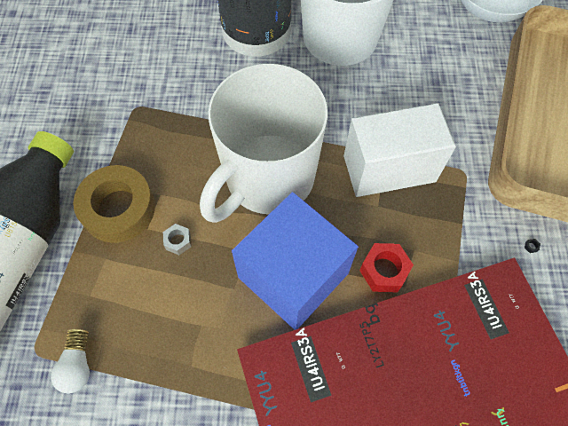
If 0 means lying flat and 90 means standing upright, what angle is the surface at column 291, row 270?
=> 0°
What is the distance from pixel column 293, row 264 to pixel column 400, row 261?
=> 9.2 cm
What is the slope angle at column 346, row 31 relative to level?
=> 85°
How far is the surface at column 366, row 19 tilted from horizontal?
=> 86°
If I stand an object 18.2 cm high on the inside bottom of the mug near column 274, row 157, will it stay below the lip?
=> No
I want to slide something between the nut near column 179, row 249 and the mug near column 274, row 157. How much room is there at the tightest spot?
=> 2.5 cm
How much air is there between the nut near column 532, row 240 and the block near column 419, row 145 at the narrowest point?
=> 8.2 cm
